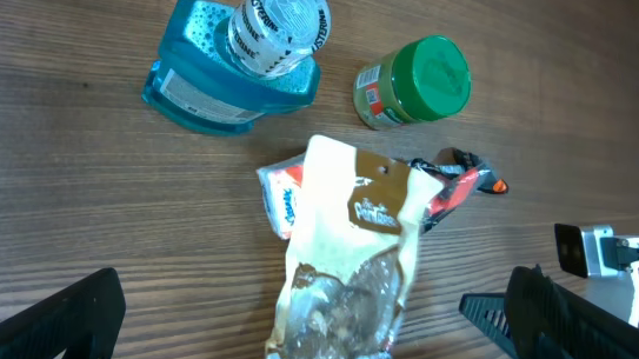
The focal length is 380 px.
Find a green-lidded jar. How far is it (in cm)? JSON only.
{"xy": [413, 87], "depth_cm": 28.9}
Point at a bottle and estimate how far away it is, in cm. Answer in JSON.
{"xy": [235, 71], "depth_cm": 16.1}
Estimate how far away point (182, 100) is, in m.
0.23
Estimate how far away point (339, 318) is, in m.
0.30
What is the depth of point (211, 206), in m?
0.29
